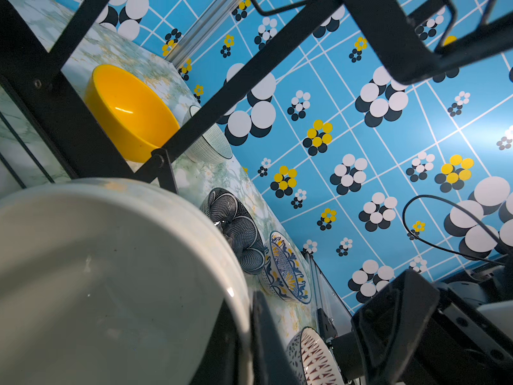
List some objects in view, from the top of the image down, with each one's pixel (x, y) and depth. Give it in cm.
yellow bowl: [138, 122], 29.4 cm
black patterned bowl: [225, 210], 32.1 cm
blue yellow patterned bowl: [292, 286], 39.6 cm

